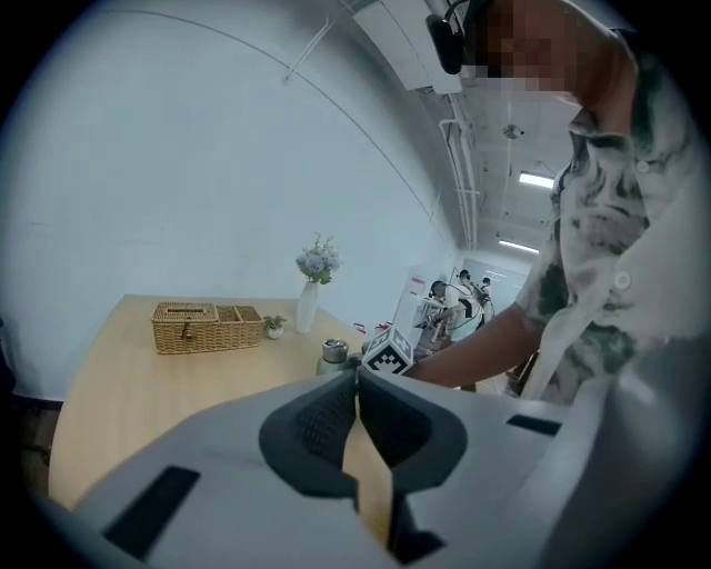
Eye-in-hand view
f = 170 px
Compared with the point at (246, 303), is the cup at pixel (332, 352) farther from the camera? no
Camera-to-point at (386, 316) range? 7.8 ft
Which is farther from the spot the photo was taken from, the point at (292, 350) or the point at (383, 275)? the point at (383, 275)
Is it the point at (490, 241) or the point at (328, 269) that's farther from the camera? the point at (490, 241)
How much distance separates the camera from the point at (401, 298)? 8.5 ft
